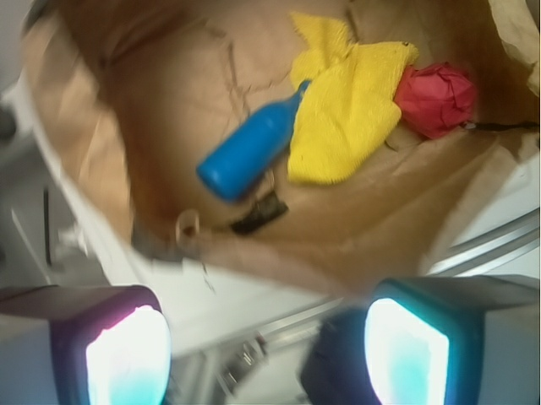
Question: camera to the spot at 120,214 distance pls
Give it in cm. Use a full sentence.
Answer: Relative to the camera, the spot at 120,214 sits at a depth of 13.3 cm.

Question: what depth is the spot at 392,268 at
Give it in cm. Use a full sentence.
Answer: Measured from the camera, the spot at 392,268 is 12.4 cm away.

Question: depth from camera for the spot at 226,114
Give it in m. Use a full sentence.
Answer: Looking through the camera, the spot at 226,114 is about 0.228 m away.

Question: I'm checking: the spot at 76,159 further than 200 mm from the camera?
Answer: no

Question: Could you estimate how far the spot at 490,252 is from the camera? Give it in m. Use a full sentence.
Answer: The z-distance from the camera to the spot at 490,252 is 0.225 m.

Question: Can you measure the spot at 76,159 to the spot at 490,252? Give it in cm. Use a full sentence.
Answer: The straight-line distance between the spot at 76,159 and the spot at 490,252 is 31.4 cm.

